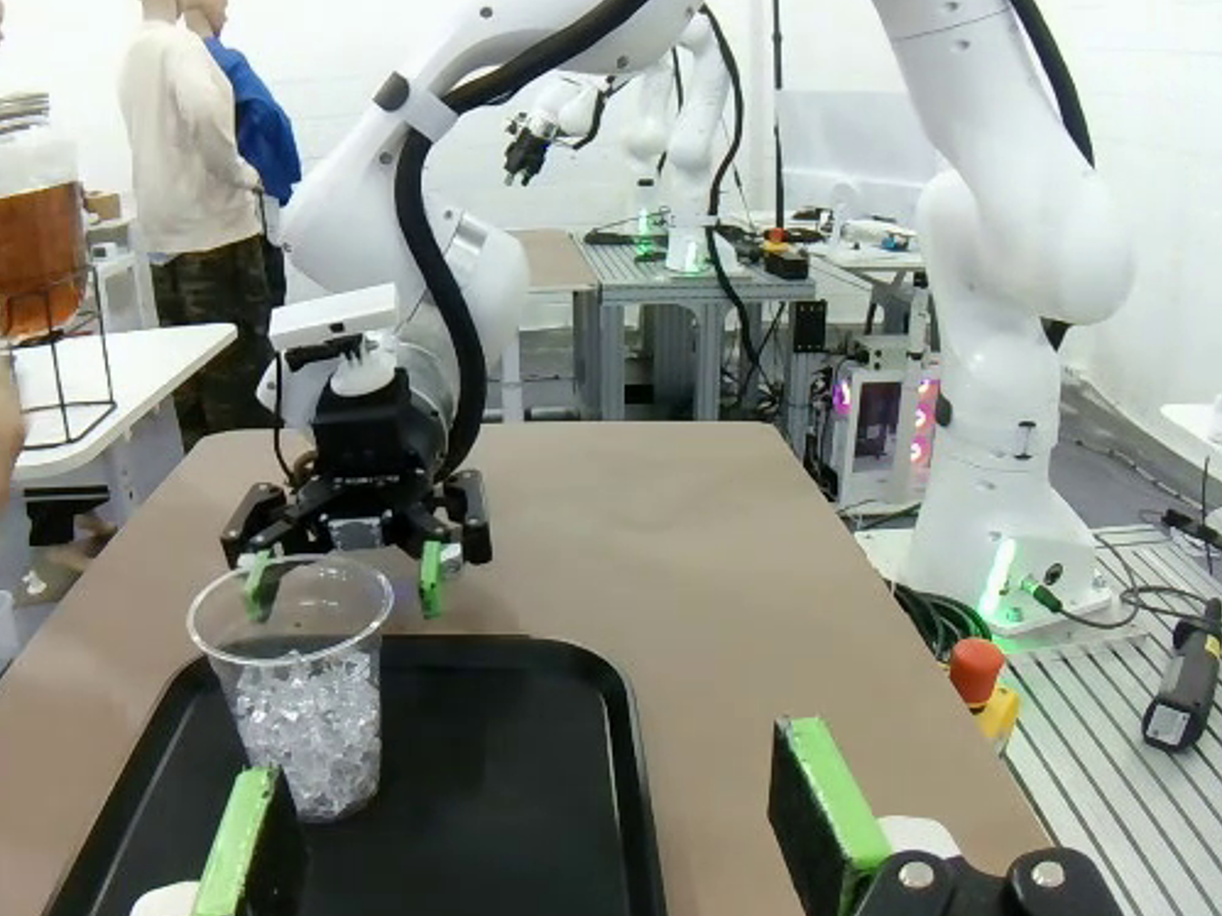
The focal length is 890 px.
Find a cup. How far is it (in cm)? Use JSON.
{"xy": [326, 706], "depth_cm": 36.9}
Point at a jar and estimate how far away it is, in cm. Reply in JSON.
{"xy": [11, 194], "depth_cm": 74.1}
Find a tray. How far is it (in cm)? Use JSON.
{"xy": [483, 909], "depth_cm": 35.0}
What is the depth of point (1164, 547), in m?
0.826
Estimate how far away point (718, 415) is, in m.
2.342
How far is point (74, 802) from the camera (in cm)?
40.3
